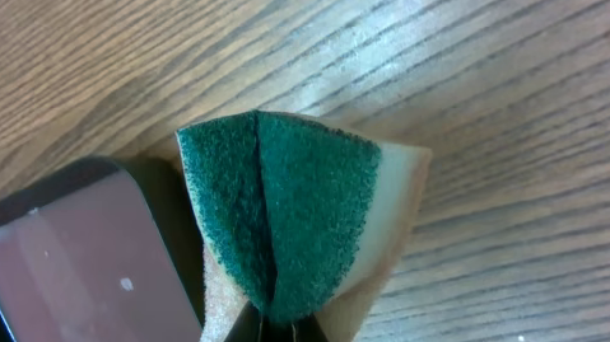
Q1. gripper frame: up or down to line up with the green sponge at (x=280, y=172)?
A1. up

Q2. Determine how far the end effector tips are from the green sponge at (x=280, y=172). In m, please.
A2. 0.036

